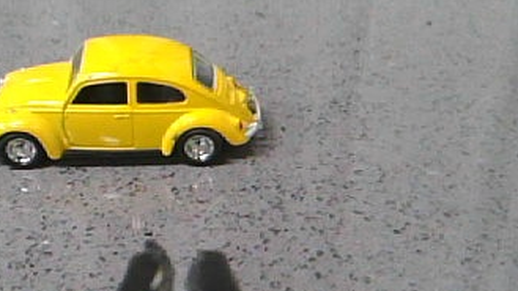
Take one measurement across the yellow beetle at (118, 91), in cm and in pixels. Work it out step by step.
Actual size ≈ 4.7 cm
Edge pixels: (118, 35), (120, 151)
Apparent size = √((120 − 118)² + (151 − 35)²) = 116 px
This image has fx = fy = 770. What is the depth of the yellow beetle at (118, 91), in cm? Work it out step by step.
Depth = focal length × actual size ÷ apparent size = 770 × 4.7 ÷ 116 = 31.2 cm
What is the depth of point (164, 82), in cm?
28.7
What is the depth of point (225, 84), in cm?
30.7
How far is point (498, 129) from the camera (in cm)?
31.9
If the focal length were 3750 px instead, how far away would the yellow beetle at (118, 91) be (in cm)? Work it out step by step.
Depth = focal length × actual size ÷ apparent size = 3750 × 4.7 ÷ 116 = 151.9 cm
